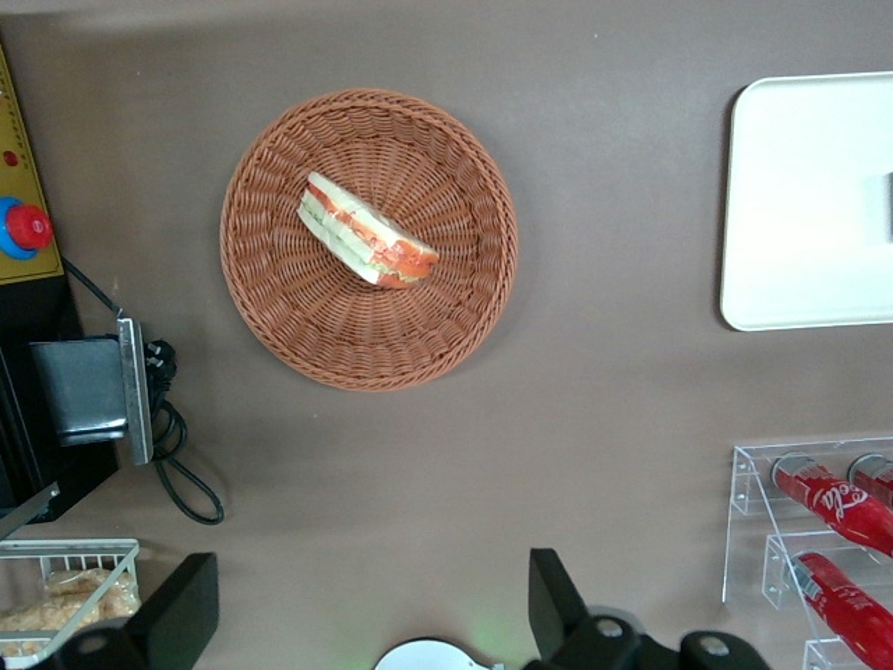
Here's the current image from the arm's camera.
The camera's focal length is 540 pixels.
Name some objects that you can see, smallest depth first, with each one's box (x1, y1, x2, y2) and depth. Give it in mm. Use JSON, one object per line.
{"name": "red soda bottle", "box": [791, 551, 893, 670], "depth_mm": 490}
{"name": "red emergency stop button", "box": [6, 204, 53, 250], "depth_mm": 509}
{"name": "sandwich", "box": [297, 172, 440, 288], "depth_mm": 525}
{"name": "red soda bottle", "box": [772, 454, 893, 557], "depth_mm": 542}
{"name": "round wicker basket", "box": [220, 89, 518, 391], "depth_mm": 555}
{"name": "white tray", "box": [721, 73, 893, 331], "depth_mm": 592}
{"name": "packaged bread", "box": [0, 568, 141, 657], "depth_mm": 622}
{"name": "white wire basket", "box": [0, 539, 140, 670], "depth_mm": 649}
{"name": "clear acrylic rack", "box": [723, 437, 893, 670], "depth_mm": 659}

